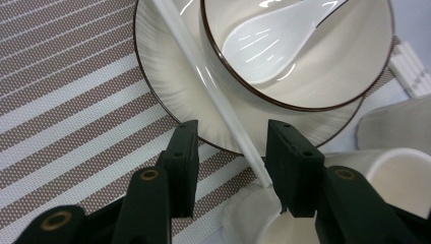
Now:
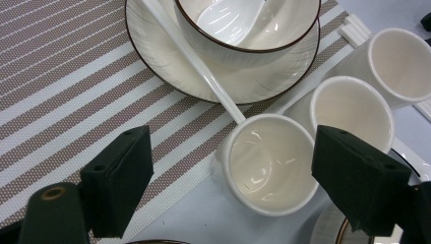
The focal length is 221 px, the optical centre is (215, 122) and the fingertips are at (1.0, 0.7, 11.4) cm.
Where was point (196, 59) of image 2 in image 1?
[216, 90]
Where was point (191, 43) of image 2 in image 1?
[212, 68]
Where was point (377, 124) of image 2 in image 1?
out of view
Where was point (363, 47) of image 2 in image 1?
[425, 102]
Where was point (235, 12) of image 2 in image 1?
[274, 37]
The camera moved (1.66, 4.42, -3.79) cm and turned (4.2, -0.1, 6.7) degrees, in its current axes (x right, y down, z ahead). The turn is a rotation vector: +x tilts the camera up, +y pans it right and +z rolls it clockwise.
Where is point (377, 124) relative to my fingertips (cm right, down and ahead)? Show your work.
In image 1: out of view, so can't triangulate
Depth ~ 16.0 cm
Right of the camera = (x - centre x) * depth / focal length = (377 - 215) * 16.0 / 221 = 11.7 cm
Down from the camera = (y - centre y) * depth / focal length = (124 - 122) * 16.0 / 221 = 0.1 cm
From the fingertips = (right, down, depth) - fingertips = (11.7, 0.1, 16.0) - (1.0, 0.7, 11.4) = (10.7, -0.6, 4.6) cm
Between the fingers? no
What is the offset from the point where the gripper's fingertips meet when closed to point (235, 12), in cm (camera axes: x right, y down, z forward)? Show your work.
In image 1: (274, 37)
Lens distortion: small
Without the rotation = (274, 37) rotated by (-4.2, 0.1, -6.7) degrees = (264, 49)
Disparity in y = 49 - 12 = 37 px
Pixels from centre = 49 - 122 = -73 px
Depth = (focal length * move down - pixels from centre * move ahead) / disparity = (221 * 4.42 - (-73) * (-3.79)) / 37 = (976.82 - 276.67) / 37 = 700.15 / 37 = 18.9 cm
Right of the camera = (x - centre x) * depth / focal length = (235 - 215) * 18.9 / 221 = 1.7 cm
Down from the camera = (y - centre y) * depth / focal length = (12 - 122) * 18.9 / 221 = -9.4 cm
From the fingertips = (right, down, depth) - fingertips = (1.7, -9.4, 18.9) - (1.0, 0.7, 11.4) = (0.7, -10.1, 7.5) cm
Between the fingers? no
